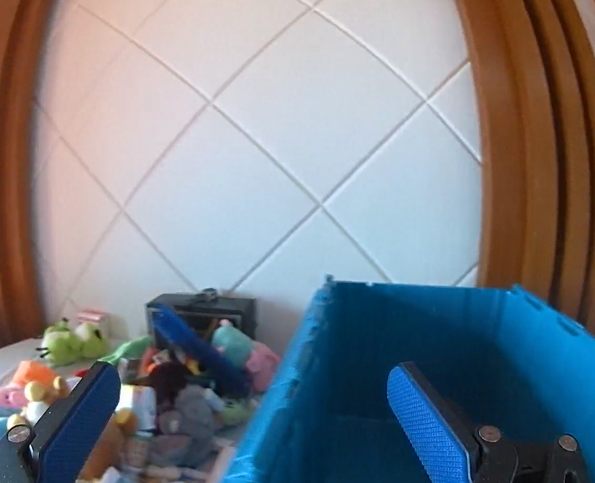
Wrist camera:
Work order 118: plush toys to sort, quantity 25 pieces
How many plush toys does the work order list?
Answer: 25 pieces
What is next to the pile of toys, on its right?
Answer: A large blue bin is to the right of the pile of toys.
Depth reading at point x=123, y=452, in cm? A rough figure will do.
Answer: 36 cm
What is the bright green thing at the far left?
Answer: It looks like a green plush toy.
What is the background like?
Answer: It is a white wall with a diagonal grid of lines, framed by brown wood-like columns.
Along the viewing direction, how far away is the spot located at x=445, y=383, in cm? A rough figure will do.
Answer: 57 cm
